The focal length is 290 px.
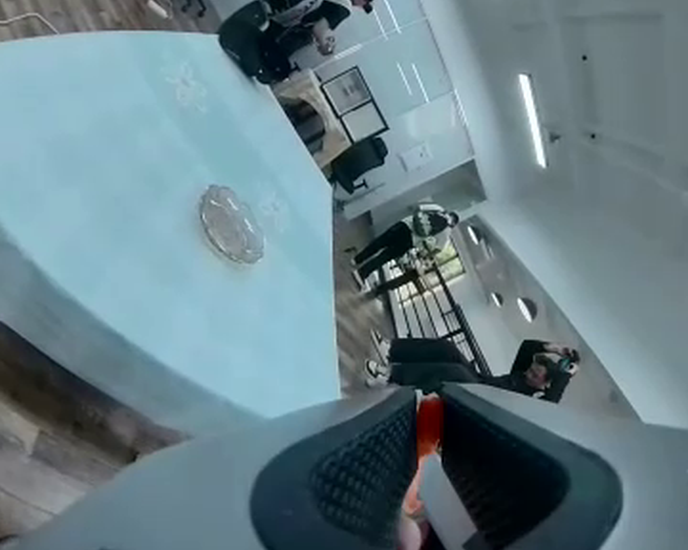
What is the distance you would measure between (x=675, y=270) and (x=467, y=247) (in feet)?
10.732

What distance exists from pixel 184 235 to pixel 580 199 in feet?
16.414

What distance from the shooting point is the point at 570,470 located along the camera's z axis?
46mm

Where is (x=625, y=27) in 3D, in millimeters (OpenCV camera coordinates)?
(2543, -2417, 1325)

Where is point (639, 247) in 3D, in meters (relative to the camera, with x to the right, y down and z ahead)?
(3.695, -0.289, 2.460)

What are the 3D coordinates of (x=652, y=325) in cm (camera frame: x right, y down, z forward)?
(319.1, 64.1, 196.8)

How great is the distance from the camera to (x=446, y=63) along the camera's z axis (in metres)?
3.185

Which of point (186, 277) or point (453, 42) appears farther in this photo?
point (453, 42)

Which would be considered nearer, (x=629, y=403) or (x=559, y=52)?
(x=629, y=403)

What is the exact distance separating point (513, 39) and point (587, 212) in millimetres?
2845

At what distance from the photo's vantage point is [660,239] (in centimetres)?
217.3

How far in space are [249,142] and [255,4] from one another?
2.139 feet

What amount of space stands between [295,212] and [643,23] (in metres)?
3.459

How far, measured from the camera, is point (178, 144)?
501 millimetres

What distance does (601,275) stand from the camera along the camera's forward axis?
263.1 cm

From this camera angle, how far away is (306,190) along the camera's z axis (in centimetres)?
106.1

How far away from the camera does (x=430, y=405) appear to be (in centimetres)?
9.8

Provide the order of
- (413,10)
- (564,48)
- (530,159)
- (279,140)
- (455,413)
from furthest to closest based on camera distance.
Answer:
(530,159)
(413,10)
(564,48)
(279,140)
(455,413)

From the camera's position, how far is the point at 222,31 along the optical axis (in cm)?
81.4

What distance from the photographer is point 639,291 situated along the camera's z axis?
87.65 inches

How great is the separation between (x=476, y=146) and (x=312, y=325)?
4.406 m

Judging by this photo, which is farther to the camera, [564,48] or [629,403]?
[564,48]

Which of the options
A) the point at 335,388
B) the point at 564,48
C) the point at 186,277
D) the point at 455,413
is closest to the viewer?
the point at 455,413
